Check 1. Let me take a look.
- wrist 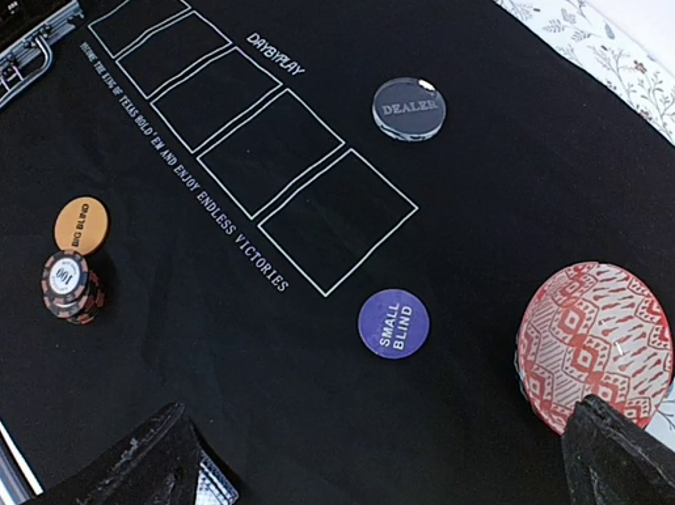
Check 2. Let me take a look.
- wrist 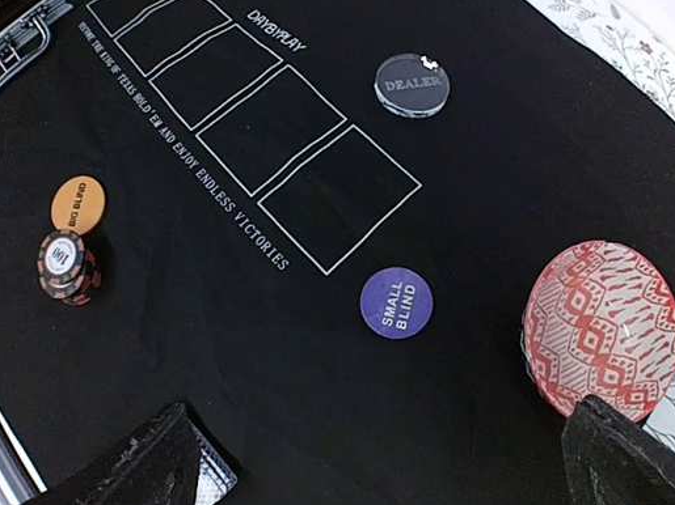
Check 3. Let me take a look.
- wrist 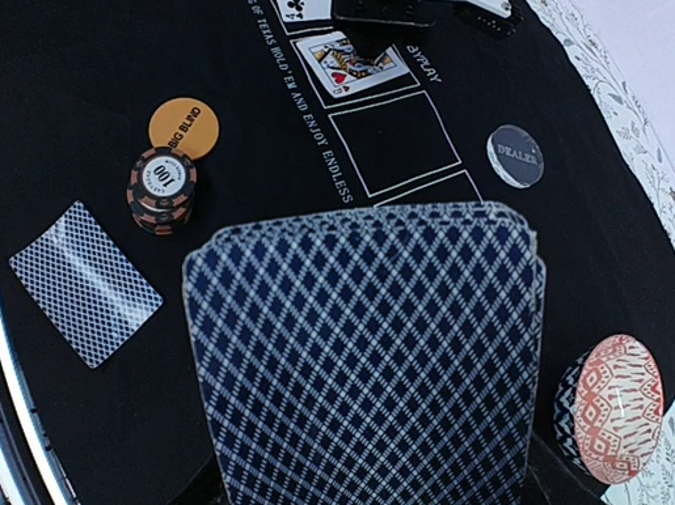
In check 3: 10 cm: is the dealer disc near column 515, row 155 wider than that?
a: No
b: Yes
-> a: No
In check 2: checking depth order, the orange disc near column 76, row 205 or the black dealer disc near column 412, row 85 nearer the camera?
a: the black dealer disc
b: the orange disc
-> b: the orange disc
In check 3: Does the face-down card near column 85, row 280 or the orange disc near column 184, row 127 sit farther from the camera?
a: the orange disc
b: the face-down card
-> a: the orange disc
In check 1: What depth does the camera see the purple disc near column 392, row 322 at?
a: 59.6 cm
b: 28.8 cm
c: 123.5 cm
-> b: 28.8 cm
